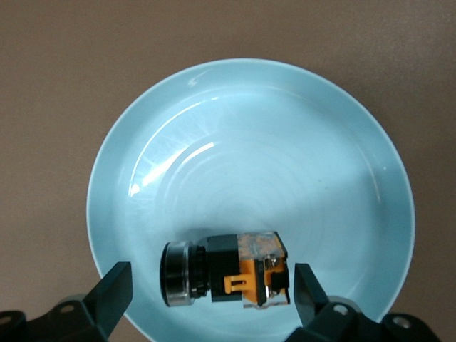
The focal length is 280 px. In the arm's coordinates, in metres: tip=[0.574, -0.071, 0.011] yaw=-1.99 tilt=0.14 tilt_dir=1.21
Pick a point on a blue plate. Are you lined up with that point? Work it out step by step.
Blue plate: at (235, 145)
Spot straight below the gripper: (212, 278)
Gap right in the image ≈ 0.013 m
Gap up in the image ≈ 0.078 m
Image right, in the arm's axes = (cos(yaw), sin(yaw)) = (cos(-1.99), sin(-1.99)) = (-0.407, -0.913)
Image up, in the arm's axes = (-sin(yaw), cos(yaw)) = (0.913, -0.407)
Move = gap right * image right + gap up * image up = 0.013 * (-0.407, -0.913) + 0.078 * (0.913, -0.407) = (0.066, -0.044) m
Target = tip + move = (0.574, -0.071) + (0.066, -0.044) = (0.640, -0.115) m
Length of the move = sqrt(0.066^2 + (-0.044)^2) = 0.079 m
Lined up (within 0.02 m)? 0.079 >= 0.02, so no
